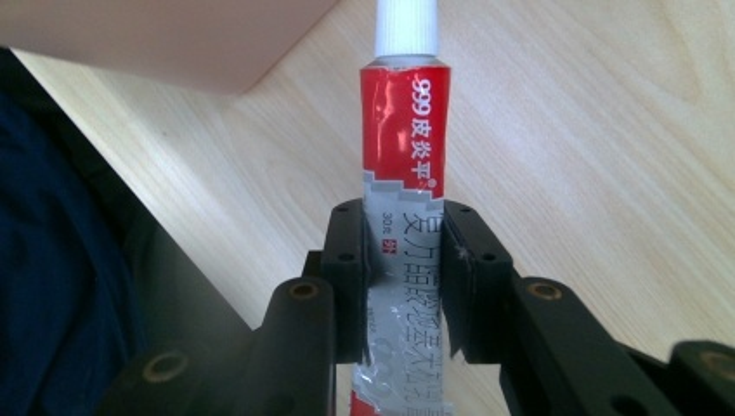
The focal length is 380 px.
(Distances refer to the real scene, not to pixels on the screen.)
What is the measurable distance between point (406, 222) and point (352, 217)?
0.047 ft

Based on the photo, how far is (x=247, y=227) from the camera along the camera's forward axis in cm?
20.3

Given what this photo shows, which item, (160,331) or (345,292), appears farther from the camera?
(160,331)

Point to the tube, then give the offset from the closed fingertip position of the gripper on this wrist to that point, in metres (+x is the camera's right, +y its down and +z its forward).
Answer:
(408, 130), offset (0.001, -0.024, -0.026)

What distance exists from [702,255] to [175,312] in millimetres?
308

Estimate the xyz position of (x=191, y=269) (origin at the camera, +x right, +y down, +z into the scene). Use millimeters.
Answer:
(-121, 43, 259)

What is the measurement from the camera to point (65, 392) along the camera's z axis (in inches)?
10.16

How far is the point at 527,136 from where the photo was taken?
0.176m

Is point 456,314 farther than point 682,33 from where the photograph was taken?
No

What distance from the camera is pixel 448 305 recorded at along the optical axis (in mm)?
90

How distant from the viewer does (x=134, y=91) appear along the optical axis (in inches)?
7.85

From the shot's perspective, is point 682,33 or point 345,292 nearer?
point 345,292

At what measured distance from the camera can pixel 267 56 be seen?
17.3 cm

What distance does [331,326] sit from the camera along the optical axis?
0.063 metres

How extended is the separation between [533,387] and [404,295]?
1.44 inches

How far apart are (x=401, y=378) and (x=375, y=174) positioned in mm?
52

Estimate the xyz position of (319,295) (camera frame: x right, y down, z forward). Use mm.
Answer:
(-9, 17, 71)

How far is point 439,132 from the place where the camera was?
8.7 centimetres
